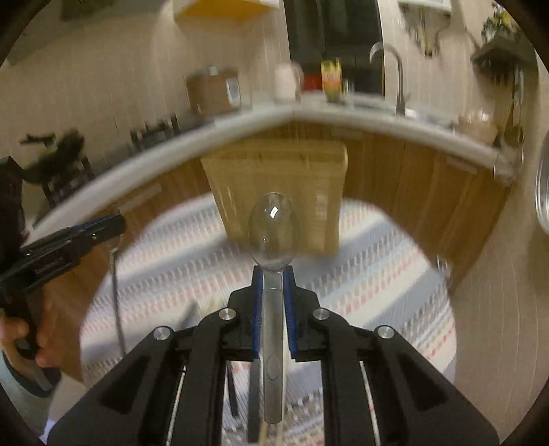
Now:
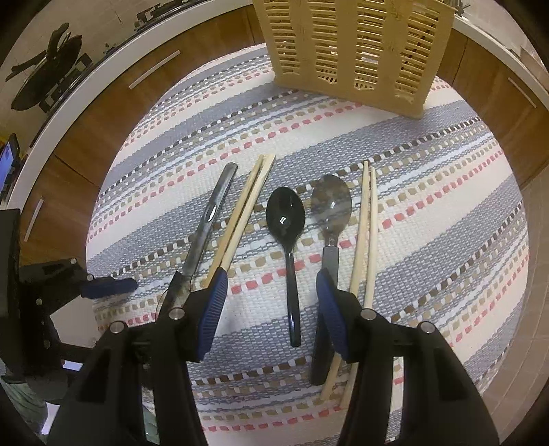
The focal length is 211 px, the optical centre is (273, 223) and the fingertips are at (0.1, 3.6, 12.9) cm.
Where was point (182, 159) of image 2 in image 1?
[161, 292]
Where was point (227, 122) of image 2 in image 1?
[192, 268]
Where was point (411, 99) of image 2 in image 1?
[322, 245]
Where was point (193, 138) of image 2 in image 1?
[168, 277]
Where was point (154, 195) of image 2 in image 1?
[141, 316]
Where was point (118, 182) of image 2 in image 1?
[112, 296]
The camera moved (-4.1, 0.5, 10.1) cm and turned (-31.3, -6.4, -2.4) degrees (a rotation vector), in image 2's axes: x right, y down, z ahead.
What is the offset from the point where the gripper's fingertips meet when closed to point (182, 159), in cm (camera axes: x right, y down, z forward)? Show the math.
Same point in image 1: (161, 292)
Lens distortion: too large to triangulate
Depth by eye ≈ 21.5 cm
Right of the camera ≈ -10.2 cm
Down from the camera ≈ -7.2 cm
From the fingertips = (right, down, depth) − fingertips = (-10.2, -7.2, 21.5) − (0.1, 3.6, 12.9) = (-10.3, -10.8, 8.6) cm
Between the fingers? no
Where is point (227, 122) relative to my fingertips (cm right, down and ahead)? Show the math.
Same point in image 1: (192, 268)
Lens distortion: too large to triangulate
Depth by eye ≈ 22.0 cm
Right of the camera ≈ -5.3 cm
Down from the camera ≈ -11.6 cm
From the fingertips = (right, down, depth) − fingertips = (-5.3, -11.6, 22.0) − (0.1, 3.6, 12.9) = (-5.4, -15.2, 9.1) cm
Between the fingers? no
